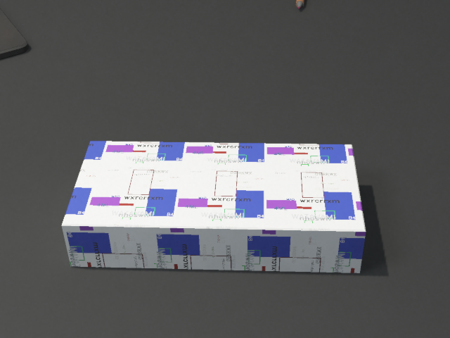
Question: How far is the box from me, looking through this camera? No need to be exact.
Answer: 420 millimeters

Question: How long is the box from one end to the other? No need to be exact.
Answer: 177 millimeters

